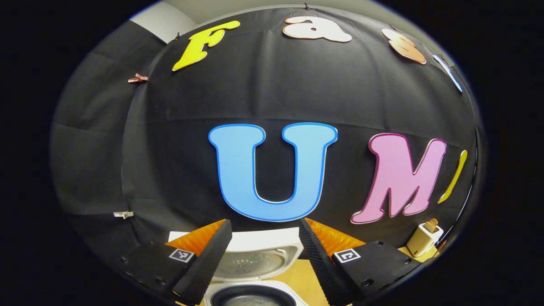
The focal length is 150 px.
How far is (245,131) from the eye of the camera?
363 mm

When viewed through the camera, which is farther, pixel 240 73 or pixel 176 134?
pixel 176 134

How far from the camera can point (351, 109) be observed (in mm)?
306

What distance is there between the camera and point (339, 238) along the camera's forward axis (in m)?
0.090

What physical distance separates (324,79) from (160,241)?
0.969 metres

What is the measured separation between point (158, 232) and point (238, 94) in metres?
0.748

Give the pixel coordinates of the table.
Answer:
(303, 280)

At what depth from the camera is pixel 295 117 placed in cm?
33.9

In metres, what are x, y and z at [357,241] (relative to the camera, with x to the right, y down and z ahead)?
(0.068, 0.077, 0.079)

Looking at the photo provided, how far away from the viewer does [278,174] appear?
36.4 cm

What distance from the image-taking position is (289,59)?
0.327m

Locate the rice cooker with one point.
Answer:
[254,298]

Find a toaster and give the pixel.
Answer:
(424, 239)

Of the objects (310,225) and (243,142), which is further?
(243,142)

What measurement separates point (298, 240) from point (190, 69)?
2.111 feet

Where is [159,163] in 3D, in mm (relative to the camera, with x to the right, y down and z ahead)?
(-449, 45, 455)

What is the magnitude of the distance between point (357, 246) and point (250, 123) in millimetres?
352

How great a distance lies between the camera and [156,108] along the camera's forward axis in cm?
42.6

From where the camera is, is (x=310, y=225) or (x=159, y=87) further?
(x=159, y=87)

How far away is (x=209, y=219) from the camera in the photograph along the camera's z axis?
43.7 cm
